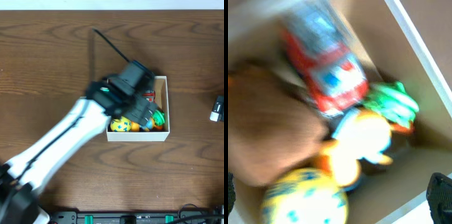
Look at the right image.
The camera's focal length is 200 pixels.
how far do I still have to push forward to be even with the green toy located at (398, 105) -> ~11.8 cm
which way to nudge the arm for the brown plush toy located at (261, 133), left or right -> Left
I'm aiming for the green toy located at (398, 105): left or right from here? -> Right
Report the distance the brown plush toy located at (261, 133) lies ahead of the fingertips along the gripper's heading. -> ~7.3 cm
